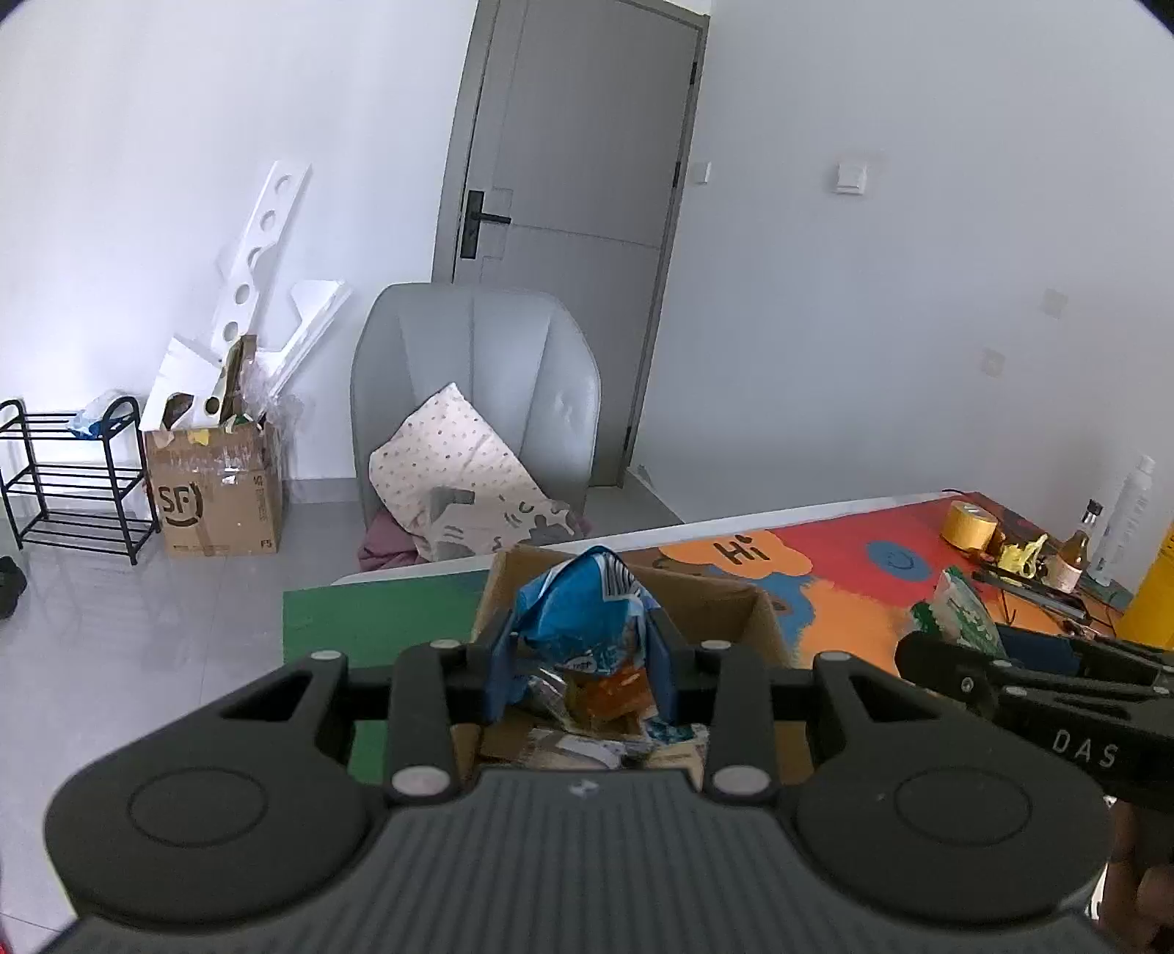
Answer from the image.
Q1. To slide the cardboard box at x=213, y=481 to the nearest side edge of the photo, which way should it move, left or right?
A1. left

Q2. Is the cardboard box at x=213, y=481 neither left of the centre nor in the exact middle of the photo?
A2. no

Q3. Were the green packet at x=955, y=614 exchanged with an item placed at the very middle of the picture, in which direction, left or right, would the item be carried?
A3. right

